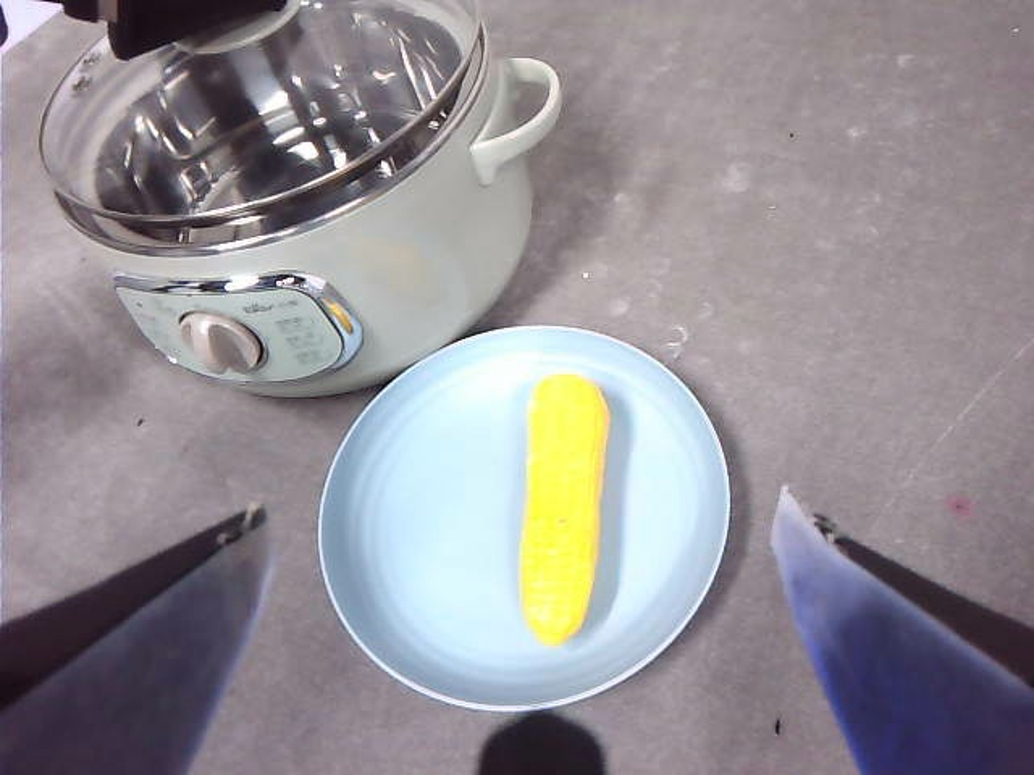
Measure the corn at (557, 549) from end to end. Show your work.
True size ~ 12.9 cm
Endpoints: (550, 645), (572, 375)
Size in pixels = sqrt((572 - 550)**2 + (645 - 375)**2) = 271 px
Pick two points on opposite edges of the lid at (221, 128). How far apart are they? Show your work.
True size ~ 22.0 cm
Endpoints: (45, 166), (464, 78)
Size in pixels = sqrt((464 - 45)**2 + (166 - 78)**2) = 428 px
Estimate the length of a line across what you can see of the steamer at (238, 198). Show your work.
True size ~ 24.4 cm
Endpoints: (55, 198), (530, 198)
Size in pixels = 530 - 55 = 475 px
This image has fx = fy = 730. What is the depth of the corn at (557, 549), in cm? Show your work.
Distance from the camera = focal length * true size / size in pixels = 730 * 12.9 / 271 = 34.7 cm
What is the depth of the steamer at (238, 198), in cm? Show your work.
Distance from the camera = focal length * true size / size in pixels = 730 * 24.4 / 475 = 37.5 cm
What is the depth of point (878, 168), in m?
0.46
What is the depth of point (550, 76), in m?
0.37
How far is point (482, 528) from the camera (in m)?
0.36
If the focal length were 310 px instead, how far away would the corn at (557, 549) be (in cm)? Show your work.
Distance from the camera = focal length * true size / size in pixels = 310 * 12.9 / 271 = 14.8 cm
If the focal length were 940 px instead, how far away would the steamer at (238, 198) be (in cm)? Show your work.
Distance from the camera = focal length * true size / size in pixels = 940 * 24.4 / 475 = 48.3 cm
